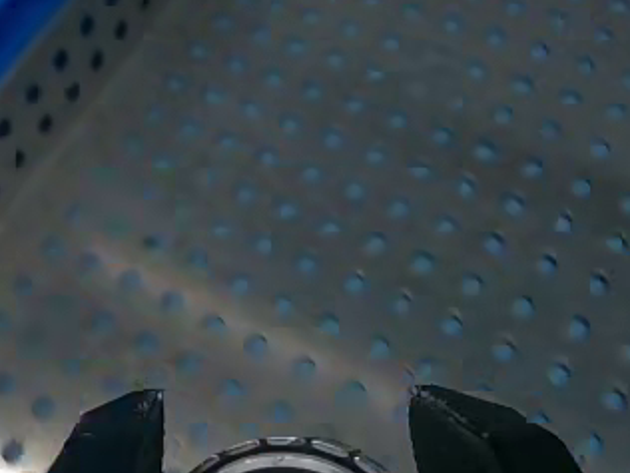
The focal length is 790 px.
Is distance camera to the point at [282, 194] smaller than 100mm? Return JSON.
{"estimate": false}
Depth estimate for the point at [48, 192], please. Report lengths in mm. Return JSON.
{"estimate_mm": 280}
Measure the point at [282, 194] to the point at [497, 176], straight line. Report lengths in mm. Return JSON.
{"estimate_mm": 75}
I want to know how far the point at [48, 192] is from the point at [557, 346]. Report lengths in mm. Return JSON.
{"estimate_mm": 180}
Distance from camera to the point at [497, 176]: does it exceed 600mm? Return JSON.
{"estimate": false}
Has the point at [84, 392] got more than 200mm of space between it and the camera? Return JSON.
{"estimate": true}
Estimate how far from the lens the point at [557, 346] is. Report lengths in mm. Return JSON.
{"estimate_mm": 257}
